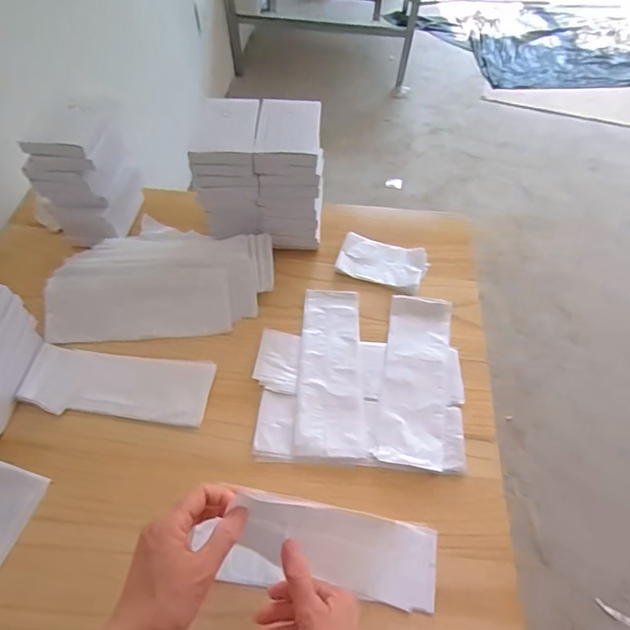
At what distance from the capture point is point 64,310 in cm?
60.3

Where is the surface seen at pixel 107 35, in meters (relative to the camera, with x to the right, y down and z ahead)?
(-0.493, -0.665, 1.062)

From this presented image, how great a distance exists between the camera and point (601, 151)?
1.492m

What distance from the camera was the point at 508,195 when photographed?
139.1 centimetres

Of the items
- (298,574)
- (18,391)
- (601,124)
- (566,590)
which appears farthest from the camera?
(601,124)

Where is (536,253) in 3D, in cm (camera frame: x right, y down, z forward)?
(62.7, -17.4, 126.2)

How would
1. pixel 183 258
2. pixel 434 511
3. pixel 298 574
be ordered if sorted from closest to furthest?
pixel 298 574 < pixel 434 511 < pixel 183 258

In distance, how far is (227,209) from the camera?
63.7cm

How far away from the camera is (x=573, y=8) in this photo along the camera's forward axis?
2.094 meters

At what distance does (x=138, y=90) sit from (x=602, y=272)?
4.526ft

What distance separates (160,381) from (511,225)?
3.719 ft

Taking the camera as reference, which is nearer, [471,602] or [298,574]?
[298,574]

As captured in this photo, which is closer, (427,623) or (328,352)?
(427,623)

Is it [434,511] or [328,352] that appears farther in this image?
[328,352]

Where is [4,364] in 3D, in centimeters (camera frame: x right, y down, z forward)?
(-36.5, 5.8, 52.7)

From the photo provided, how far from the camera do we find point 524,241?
128.9 centimetres

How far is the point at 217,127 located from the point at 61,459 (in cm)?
45.1

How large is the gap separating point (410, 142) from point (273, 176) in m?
1.123

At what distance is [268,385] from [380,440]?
6.03 inches

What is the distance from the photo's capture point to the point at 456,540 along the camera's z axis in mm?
480

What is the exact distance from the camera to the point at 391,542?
0.471 meters

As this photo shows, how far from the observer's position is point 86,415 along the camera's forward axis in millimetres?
550

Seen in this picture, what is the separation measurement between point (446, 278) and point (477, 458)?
0.886 ft
